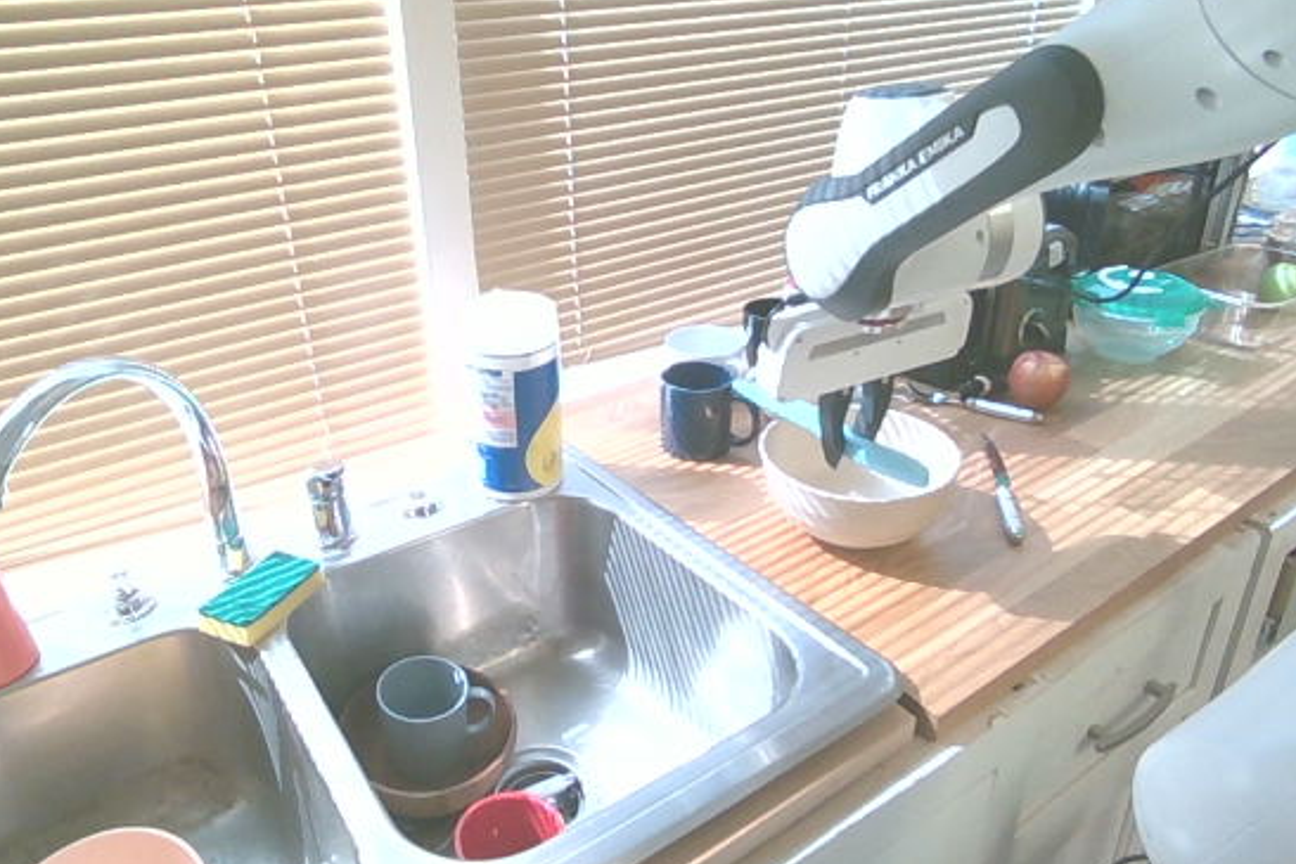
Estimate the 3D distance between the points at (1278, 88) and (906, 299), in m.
0.248
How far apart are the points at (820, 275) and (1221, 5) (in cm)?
26.2
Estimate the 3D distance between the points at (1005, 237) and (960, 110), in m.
0.152
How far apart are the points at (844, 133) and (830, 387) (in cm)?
21.7
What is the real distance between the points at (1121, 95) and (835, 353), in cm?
36.2
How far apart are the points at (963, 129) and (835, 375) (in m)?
0.322
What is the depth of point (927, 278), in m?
0.624
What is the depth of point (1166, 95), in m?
0.438
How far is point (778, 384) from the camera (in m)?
0.783
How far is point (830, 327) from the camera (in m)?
0.772
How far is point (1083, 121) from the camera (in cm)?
45.8
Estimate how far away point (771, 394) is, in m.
0.790
